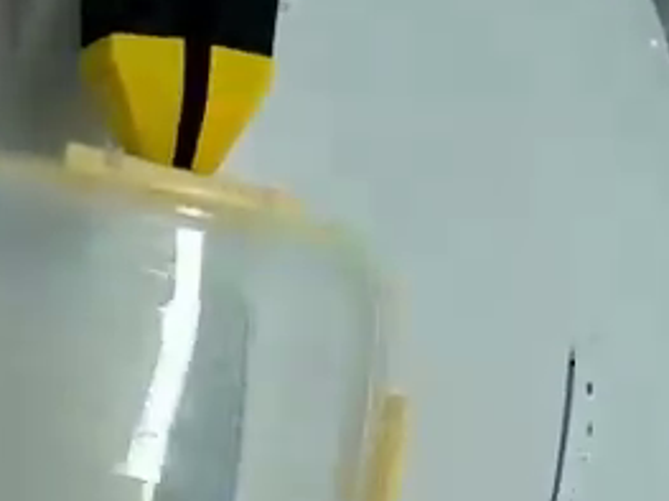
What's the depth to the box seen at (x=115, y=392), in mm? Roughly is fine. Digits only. 176
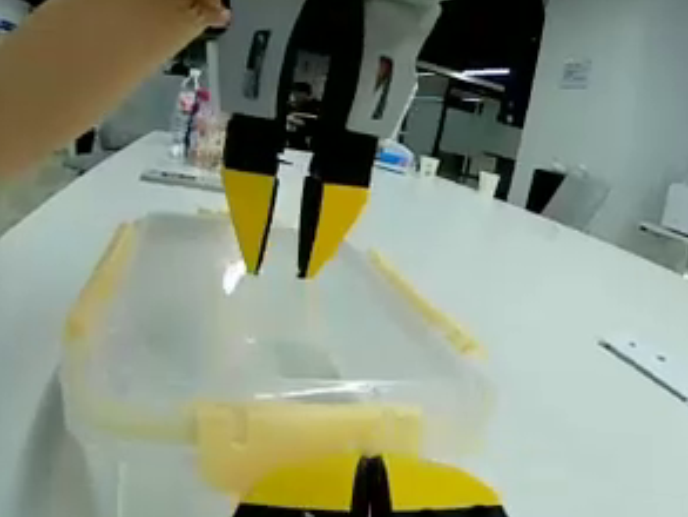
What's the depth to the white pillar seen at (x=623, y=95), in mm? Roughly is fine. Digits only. 2606
